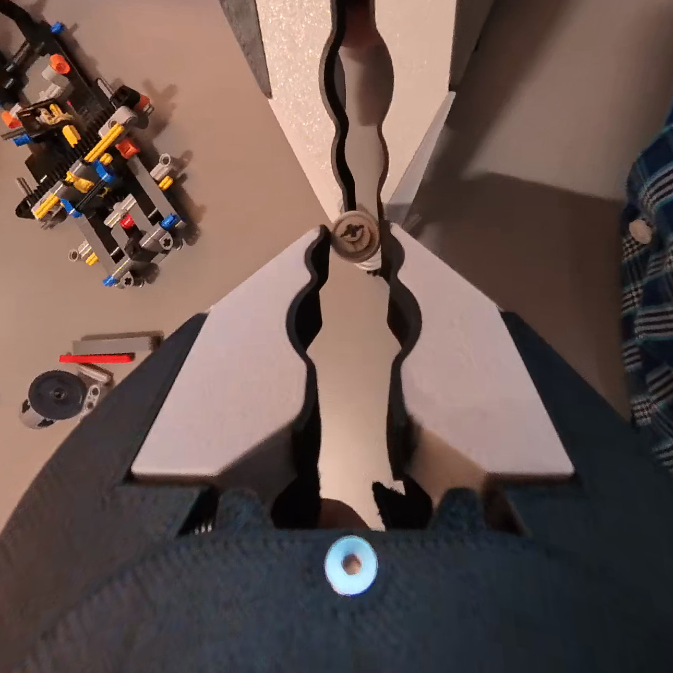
please estimate depth for the point at x=68, y=94
Report lengths in inches. Leave out the unit. 9.8
Is the separation between the point at x=116, y=286 and the camera under 20 inches? Return a boolean. true
Compute the depth of the point at x=286, y=438 in camera coordinates. Report lengths in inches. Leave out the unit. 2.8
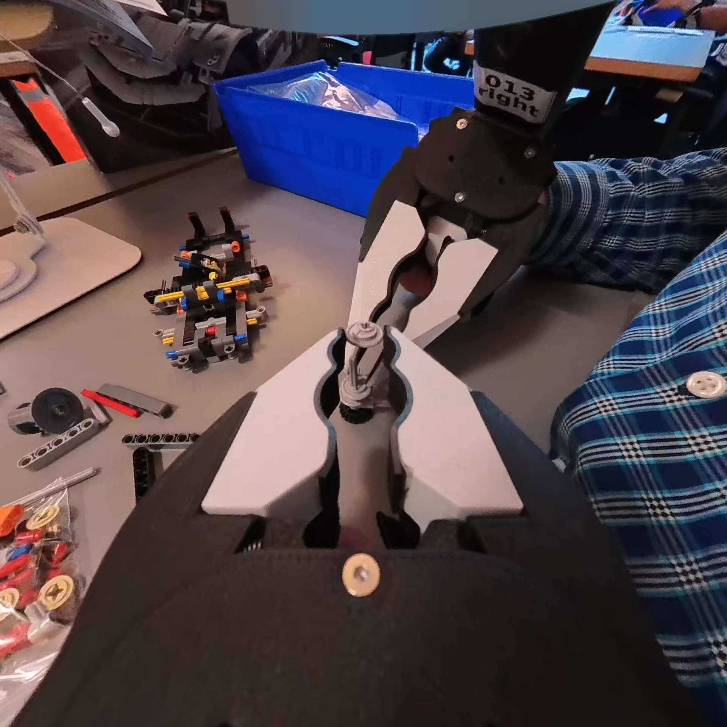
please estimate depth for the point at x=206, y=322
Report lengths in inches. Leave out the unit. 9.5
Is the separation between the point at x=417, y=96 and the camera under 38 inches? Return a boolean. true
Compute the depth of the point at x=118, y=454 in camera coordinates. Report lengths in inches. Leave out the unit. 7.3
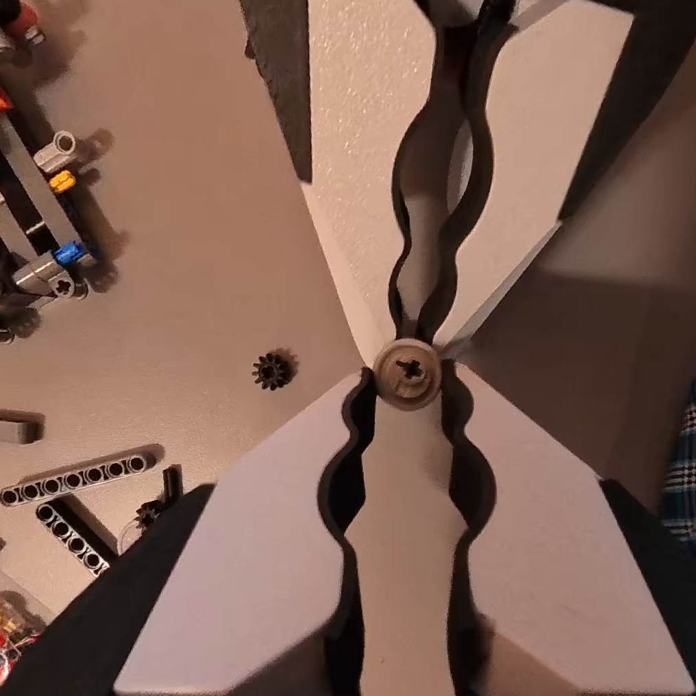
please estimate depth for the point at x=40, y=116
Report lengths in inches. Leave out the unit. 8.6
Is the separation between the point at x=494, y=456 and the camera under 2 inches? Return a boolean. false
Compute the depth of the point at x=188, y=362 in camera coordinates. Report lengths in inches. Leave out the unit. 8.4
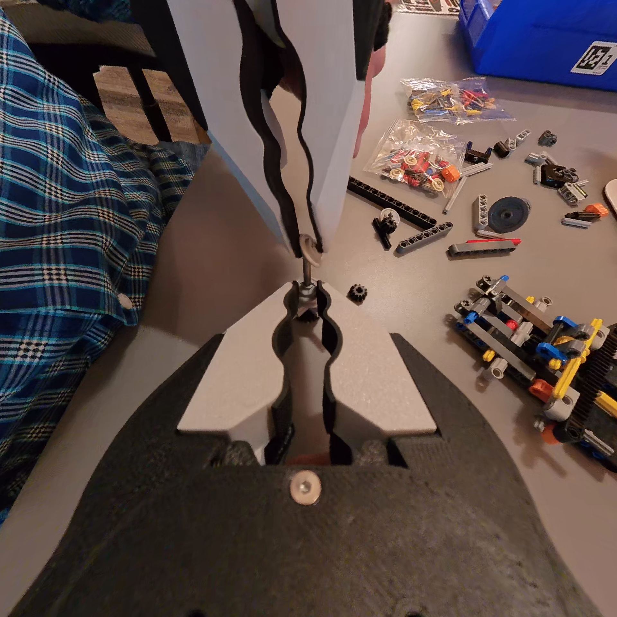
please estimate depth for the point at x=25, y=22
Report lengths in inches. Leave out the unit. 11.2
Is the separation between the point at x=603, y=58 and the camera under 7 inches? Return a boolean. false
Compute the depth of the point at x=245, y=339 in camera coordinates. Report lengths in inches. Leave out the unit. 3.6
